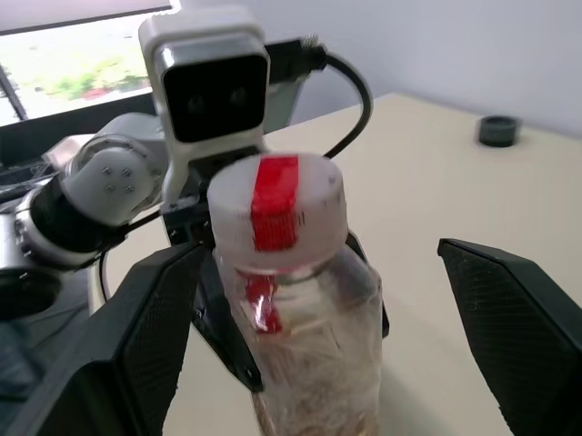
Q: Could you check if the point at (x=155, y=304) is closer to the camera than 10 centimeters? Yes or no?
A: Yes.
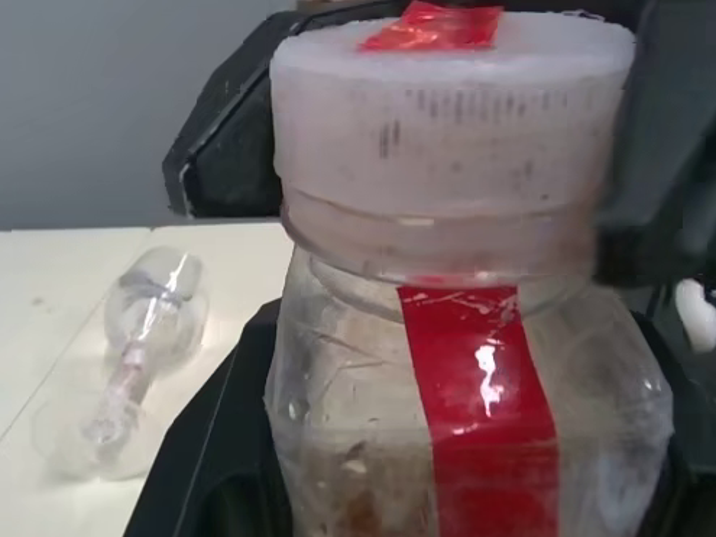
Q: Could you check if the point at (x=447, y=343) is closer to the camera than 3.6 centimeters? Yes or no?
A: No.
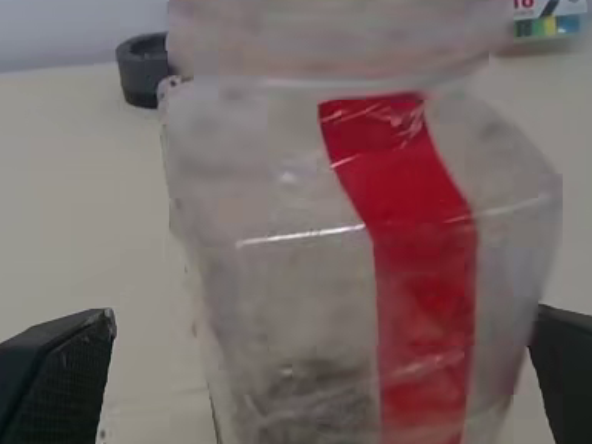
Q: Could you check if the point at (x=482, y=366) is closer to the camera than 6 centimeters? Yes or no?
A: No.
